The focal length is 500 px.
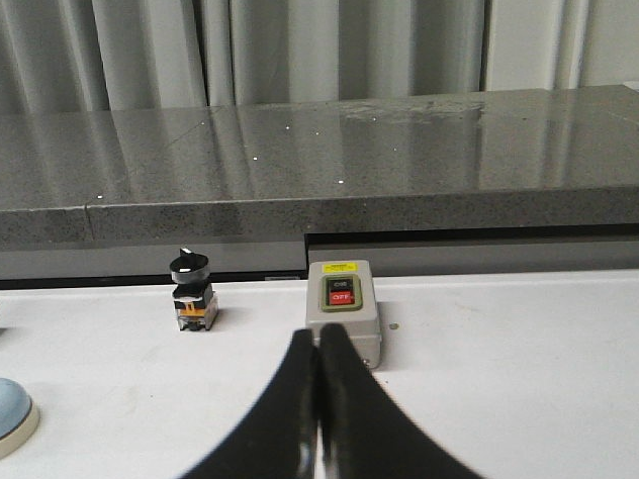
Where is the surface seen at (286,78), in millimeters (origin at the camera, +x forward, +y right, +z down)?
(1117, -74, -364)

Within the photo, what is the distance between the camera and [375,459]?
6.5cm

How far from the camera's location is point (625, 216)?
1.607 feet

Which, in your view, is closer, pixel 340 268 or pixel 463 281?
pixel 340 268

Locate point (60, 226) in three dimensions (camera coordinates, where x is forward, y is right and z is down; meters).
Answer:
(0.521, -0.271, -0.013)

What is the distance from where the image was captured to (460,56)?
3.482 feet

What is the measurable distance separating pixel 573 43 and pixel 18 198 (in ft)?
3.339

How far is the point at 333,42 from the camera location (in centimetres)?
104.5

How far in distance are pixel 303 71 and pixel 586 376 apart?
34.99 inches

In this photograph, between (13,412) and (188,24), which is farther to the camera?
(188,24)

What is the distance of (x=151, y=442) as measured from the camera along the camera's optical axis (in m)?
0.351

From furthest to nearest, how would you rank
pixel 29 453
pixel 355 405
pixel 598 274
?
pixel 598 274, pixel 29 453, pixel 355 405

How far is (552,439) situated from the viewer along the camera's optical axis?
1.096ft

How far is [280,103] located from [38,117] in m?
0.516

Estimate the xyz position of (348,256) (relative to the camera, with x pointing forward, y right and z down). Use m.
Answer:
(0.542, 0.031, 0.018)

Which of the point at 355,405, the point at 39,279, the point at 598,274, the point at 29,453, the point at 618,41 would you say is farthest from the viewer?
the point at 618,41

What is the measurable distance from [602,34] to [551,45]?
10.3cm

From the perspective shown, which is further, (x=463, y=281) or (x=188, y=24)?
(x=188, y=24)

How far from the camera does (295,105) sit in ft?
3.420

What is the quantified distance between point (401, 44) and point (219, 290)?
75.2 centimetres

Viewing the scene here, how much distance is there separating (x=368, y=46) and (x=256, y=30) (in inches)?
9.78

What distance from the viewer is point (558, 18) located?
3.226ft

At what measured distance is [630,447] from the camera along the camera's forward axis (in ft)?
1.064
